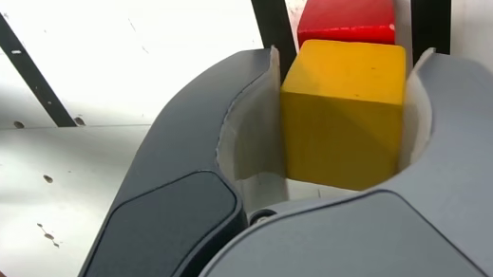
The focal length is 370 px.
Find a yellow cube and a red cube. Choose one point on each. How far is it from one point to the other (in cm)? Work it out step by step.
Yellow cube: pixel (345, 116), depth ~ 11.9 cm
Red cube: pixel (349, 13), depth ~ 16.2 cm
Offset in the image plane ~ 4.2 cm
Depth offset = 16.2 - 11.9 = 4.3 cm
Total distance = sqrt(offset in the image plane**2 + depth offset**2) = sqrt(4.2**2 + 4.3**2) = 6.0 cm
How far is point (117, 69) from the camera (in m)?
0.246
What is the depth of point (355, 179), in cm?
12.8
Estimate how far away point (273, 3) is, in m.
0.195
